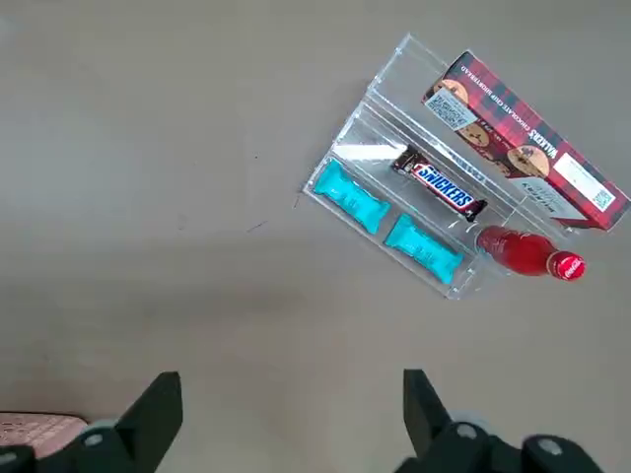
The red box seen at <525, 137> is at a depth of 38.5 cm.
Pixel <269, 185> lies at roughly 63.0 cm from the camera.
In this image, the depth of pixel <54, 253> is roughly 65.1 cm.
The depth at pixel <506, 160> is 42.2 cm.
The photo places pixel <167, 199> at a depth of 63.6 cm.
Taking depth into account, pixel <140, 233> and the red box seen at <525, 137> are 58.0 cm apart.
The actual distance between pixel <50, 124> and pixel <167, 199> is close to 22.6 cm.
